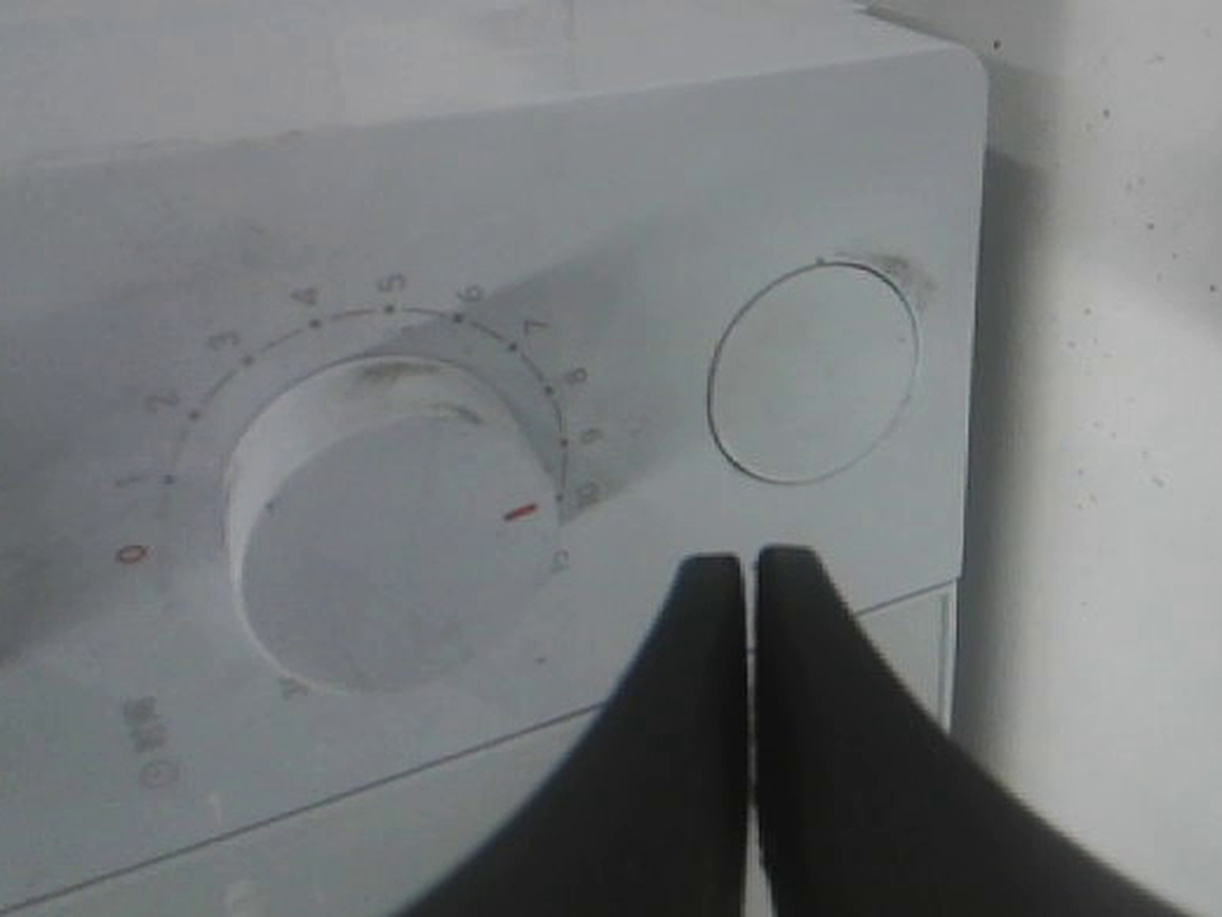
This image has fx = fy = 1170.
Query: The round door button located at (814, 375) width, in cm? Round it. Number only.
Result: 3
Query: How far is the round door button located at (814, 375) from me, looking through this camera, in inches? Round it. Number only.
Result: 7
